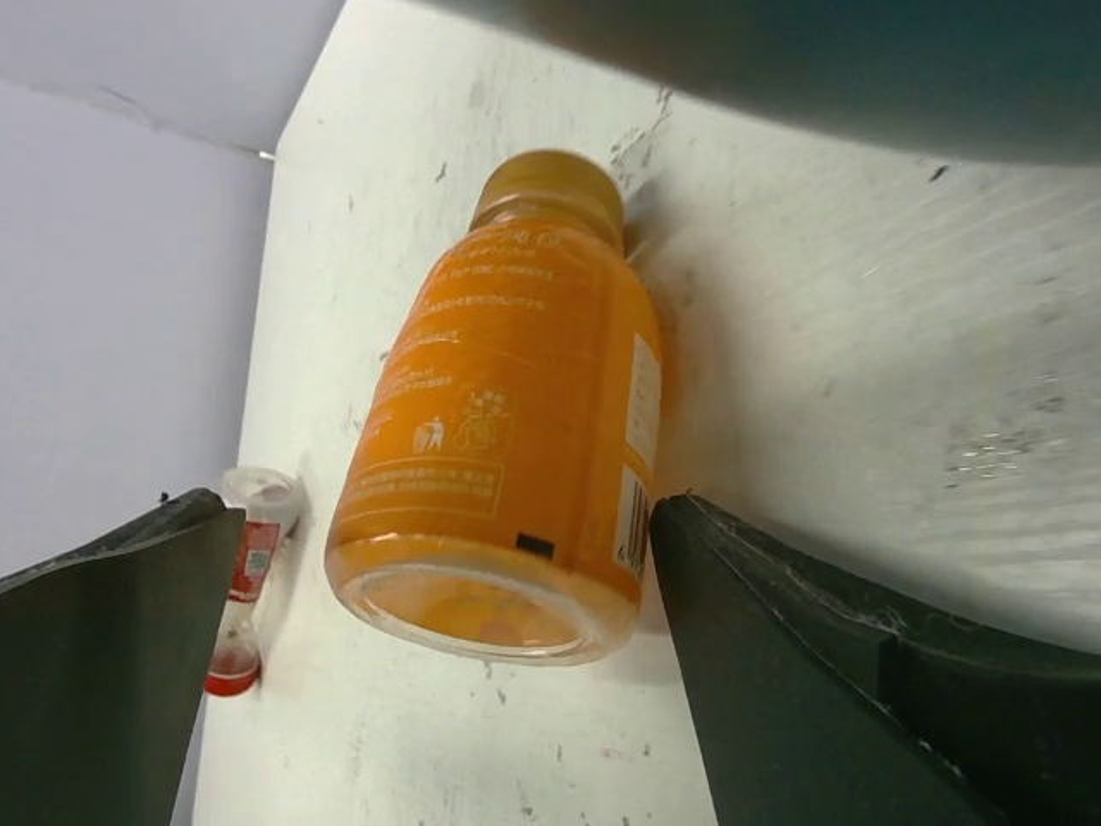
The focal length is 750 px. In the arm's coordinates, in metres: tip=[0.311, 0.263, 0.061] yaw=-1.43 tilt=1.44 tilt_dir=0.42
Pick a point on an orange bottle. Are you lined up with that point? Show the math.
Orange bottle: pixel (489, 532)
Where the gripper would land if lowered vertically: (445, 503)
Offset right in the picture ~ 0.024 m
Offset up in the picture ~ -0.011 m
Picture right, in the arm's axes = (cos(yaw), sin(yaw)) = (cos(-1.43), sin(-1.43)) = (0.140, -0.990)
Picture up, in the arm's axes = (-sin(yaw), cos(yaw)) = (0.990, 0.140)
Move = offset right * picture right + offset up * picture up = 0.024 * (0.140, -0.990) + (-0.011) * (0.990, 0.140) = (-0.008, -0.025) m
Target = tip + move = (0.311, 0.263) + (-0.008, -0.025) = (0.303, 0.238) m
Length of the move = sqrt((-0.008)**2 + (-0.025)**2) = 0.026 m
Lined up (within 0.02 m)? 0.026 >= 0.02, so no
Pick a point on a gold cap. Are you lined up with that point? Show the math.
Gold cap: pixel (549, 179)
Where the gripper would land if lowered vertically: (445, 503)
Offset right in the picture ~ 0.010 m
Offset up in the picture ~ 0.082 m
Picture right, in the arm's axes = (cos(yaw), sin(yaw)) = (cos(-1.43), sin(-1.43)) = (0.140, -0.990)
Picture up, in the arm's axes = (-sin(yaw), cos(yaw)) = (0.990, 0.140)
Move = offset right * picture right + offset up * picture up = 0.010 * (0.140, -0.990) + 0.082 * (0.990, 0.140) = (0.083, 0.002) m
Target = tip + move = (0.311, 0.263) + (0.083, 0.002) = (0.394, 0.265) m
Length of the move = sqrt(0.083**2 + 0.002**2) = 0.083 m
Lined up (within 0.02 m)? 0.083 >= 0.02, so no
